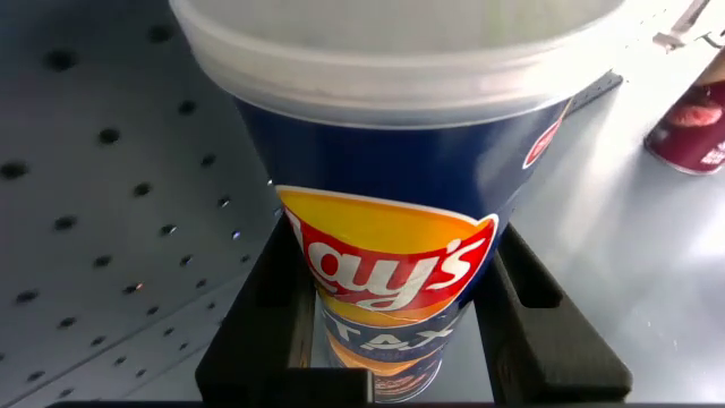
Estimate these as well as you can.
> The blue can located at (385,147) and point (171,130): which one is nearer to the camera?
In the comparison between the blue can located at (385,147) and point (171,130), the closer to the camera is the blue can located at (385,147).
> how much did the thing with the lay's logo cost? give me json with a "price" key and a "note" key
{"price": null, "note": "can't tell the price from the photo"}
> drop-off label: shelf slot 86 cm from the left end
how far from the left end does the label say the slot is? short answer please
86 cm
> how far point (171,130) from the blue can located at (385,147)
The distance separating point (171,130) and the blue can located at (385,147) is roughly 10.2cm.
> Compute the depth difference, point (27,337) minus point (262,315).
The depth gap between point (262,315) and the farther point (27,337) is 7.3cm.
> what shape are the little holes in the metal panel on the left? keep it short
round
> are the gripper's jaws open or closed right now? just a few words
partly open, around something
